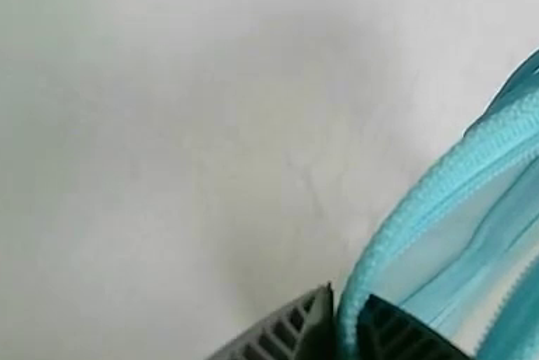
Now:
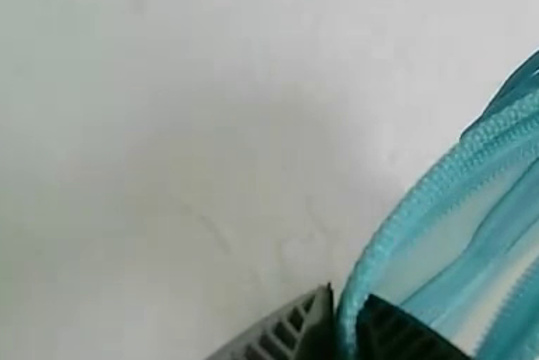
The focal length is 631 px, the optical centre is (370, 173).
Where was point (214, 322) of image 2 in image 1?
[288, 280]
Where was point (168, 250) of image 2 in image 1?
[255, 195]
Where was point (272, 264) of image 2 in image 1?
[356, 234]
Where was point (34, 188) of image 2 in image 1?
[134, 101]
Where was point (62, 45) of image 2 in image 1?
out of view
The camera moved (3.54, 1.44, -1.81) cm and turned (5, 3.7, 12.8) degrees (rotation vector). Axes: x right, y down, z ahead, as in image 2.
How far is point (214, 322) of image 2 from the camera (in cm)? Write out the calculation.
Match in image 1: (288, 280)
Lens distortion: small
Without the rotation = (288, 280) rotated by (-5, -3.7, -12.8) degrees = (277, 359)
Shift in x = 277 − 214 = 63 px
Pixels from centre = 277 − 370 = -93 px
Depth = (focal length × move right − pixels from centre × move ahead) / shift = (631 × 3.54 − (-93) × (-1.81)) / 63 = (2233.74 − 168.33) / 63 = 2065.41 / 63 = 32.8 cm
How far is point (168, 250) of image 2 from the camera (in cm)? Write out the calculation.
Match in image 1: (255, 195)
Lens distortion: small
Without the rotation = (255, 195) rotated by (-5, -3.7, -12.8) degrees = (226, 281)
Shift in x = 226 − 168 = 58 px
Pixels from centre = 226 − 370 = -144 px
Depth = (focal length × move right − pixels from centre × move ahead) / shift = (631 × 3.54 − (-144) × (-1.81)) / 58 = (2233.74 − 260.64) / 58 = 1973.1 / 58 = 34.0 cm
